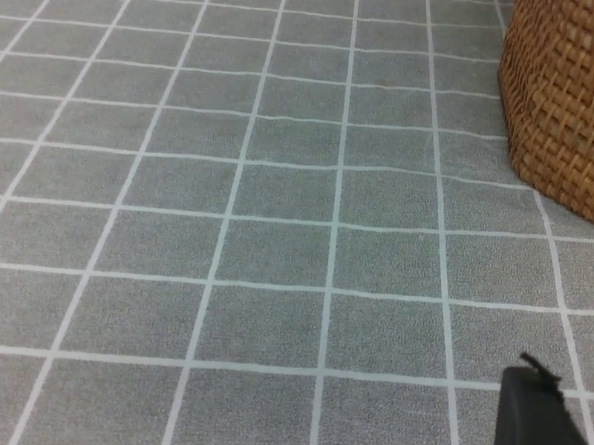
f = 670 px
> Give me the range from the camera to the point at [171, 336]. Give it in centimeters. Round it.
26 cm or so.
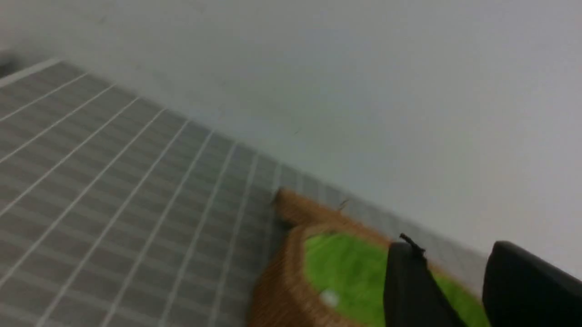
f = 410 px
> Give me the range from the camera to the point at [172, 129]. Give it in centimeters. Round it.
70 cm or so.
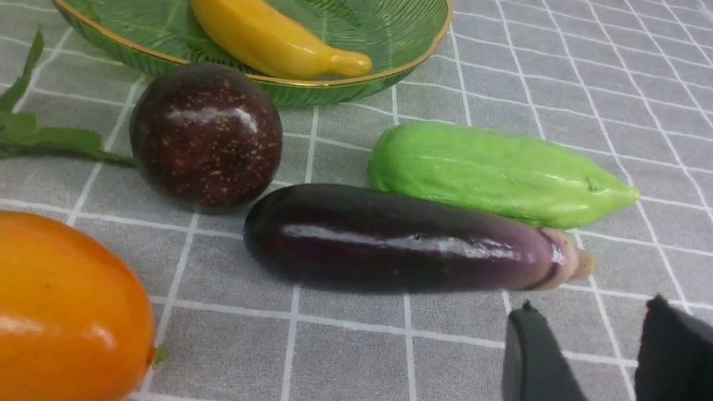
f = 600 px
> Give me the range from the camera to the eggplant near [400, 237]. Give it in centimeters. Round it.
24 cm or so.
